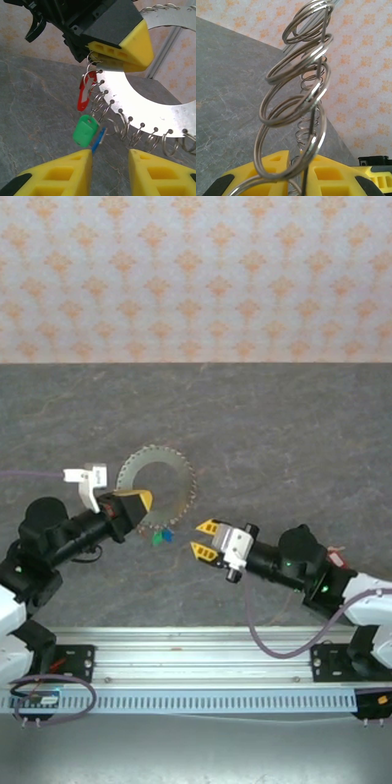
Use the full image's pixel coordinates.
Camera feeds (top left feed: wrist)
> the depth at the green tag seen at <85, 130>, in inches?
The depth is 6.1 in.
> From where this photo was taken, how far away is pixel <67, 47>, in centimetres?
About 66.6 cm from the camera.
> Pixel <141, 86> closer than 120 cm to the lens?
yep
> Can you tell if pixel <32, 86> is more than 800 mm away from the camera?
nope
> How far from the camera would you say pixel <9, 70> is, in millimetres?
Roughly 461 mm from the viewpoint.
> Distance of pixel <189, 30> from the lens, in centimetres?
70.7 cm, roughly.
